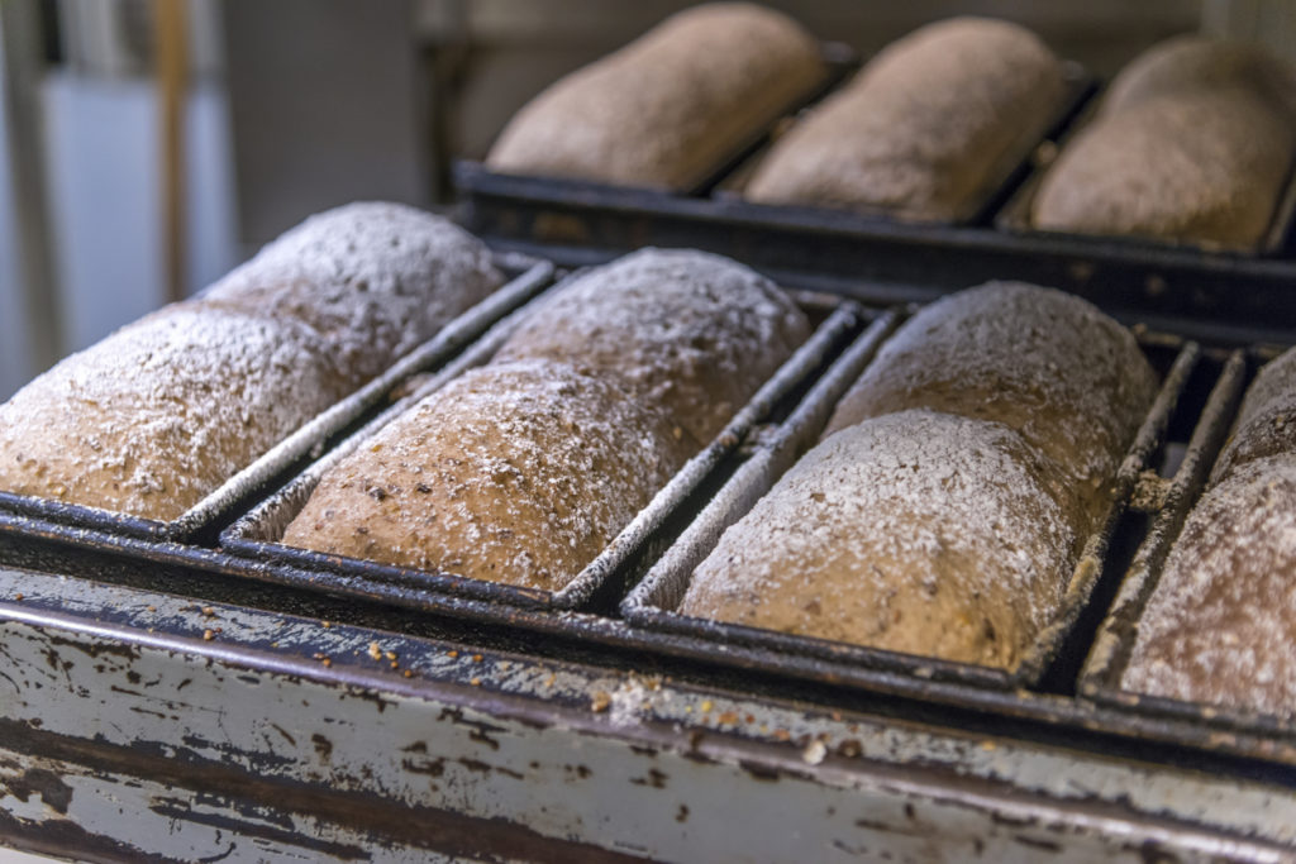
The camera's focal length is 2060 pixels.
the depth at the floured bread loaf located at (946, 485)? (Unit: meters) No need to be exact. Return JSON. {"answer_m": 0.73}
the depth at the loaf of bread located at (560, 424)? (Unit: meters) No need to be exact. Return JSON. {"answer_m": 0.78}
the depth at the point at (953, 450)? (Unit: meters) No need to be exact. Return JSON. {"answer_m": 0.75}
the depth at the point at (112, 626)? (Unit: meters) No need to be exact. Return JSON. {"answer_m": 0.69}
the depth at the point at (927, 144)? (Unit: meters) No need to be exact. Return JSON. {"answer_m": 1.06}
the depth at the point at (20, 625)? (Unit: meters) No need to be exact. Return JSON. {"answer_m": 0.69}
